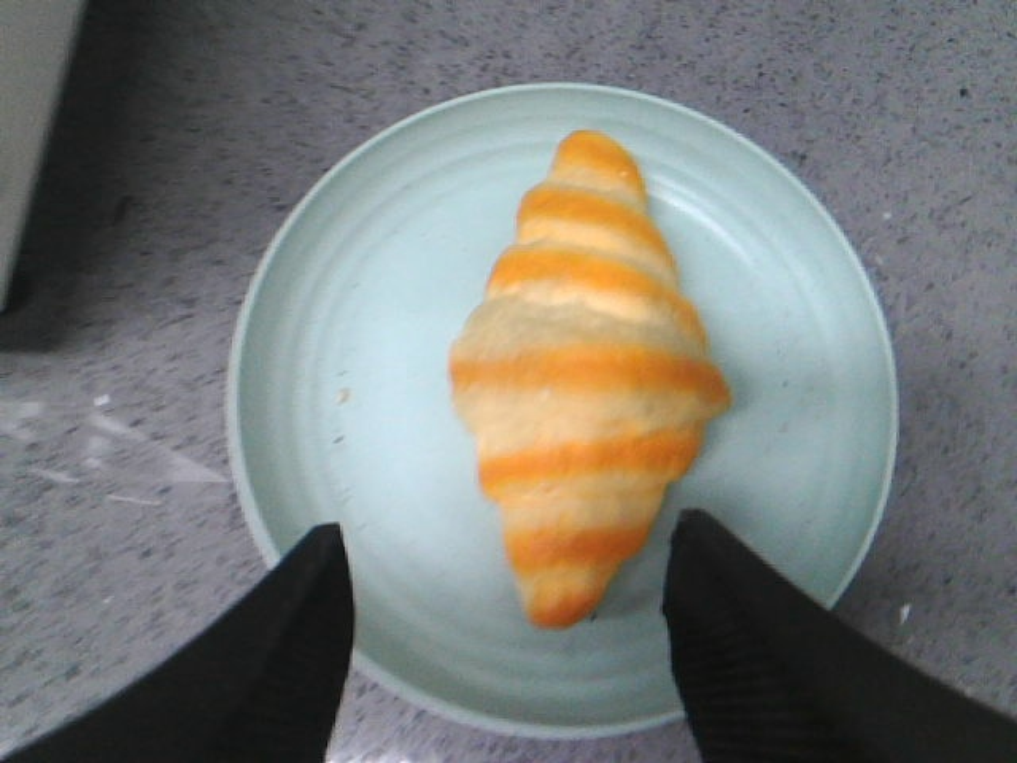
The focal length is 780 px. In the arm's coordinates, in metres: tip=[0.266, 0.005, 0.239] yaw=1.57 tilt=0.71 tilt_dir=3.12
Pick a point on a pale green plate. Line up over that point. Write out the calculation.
Pale green plate: at (347, 433)
Going straight down, the gripper lands at: (514, 612)
Offset right in the image ≈ -0.054 m
Offset up in the image ≈ 0.058 m
Image right, in the arm's axes = (cos(yaw), sin(yaw)) = (cos(1.57), sin(1.57)) = (0.001, 1.000)
Image up, in the arm's axes = (-sin(yaw), cos(yaw)) = (-1.000, 0.001)
Move = offset right · image right + offset up · image up = -0.054 · (0.001, 1.000) + 0.058 · (-1.000, 0.001) = (-0.058, -0.054) m
New position = tip + move = (0.266, 0.005) + (-0.058, -0.054) = (0.208, -0.049) m
Length of the move = √((-0.058)² + (-0.054)²) = 0.079 m
Lined up before the move (within 0.02 m)? 0.079 ≥ 0.02, so no
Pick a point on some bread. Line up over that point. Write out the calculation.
Bread: at (588, 388)
Going straight down, the gripper lands at: (514, 612)
Offset right in the image ≈ 0.022 m
Offset up in the image ≈ 0.056 m
Image right, in the arm's axes = (cos(yaw), sin(yaw)) = (cos(1.57), sin(1.57)) = (0.001, 1.000)
Image up, in the arm's axes = (-sin(yaw), cos(yaw)) = (-1.000, 0.001)
Move = offset right · image right + offset up · image up = 0.022 · (0.001, 1.000) + 0.056 · (-1.000, 0.001) = (-0.056, 0.022) m
New position = tip + move = (0.266, 0.005) + (-0.056, 0.022) = (0.210, 0.027) m
Length of the move = √((-0.056)² + 0.022²) = 0.060 m
Lined up before the move (within 0.02 m)? 0.060 ≥ 0.02, so no
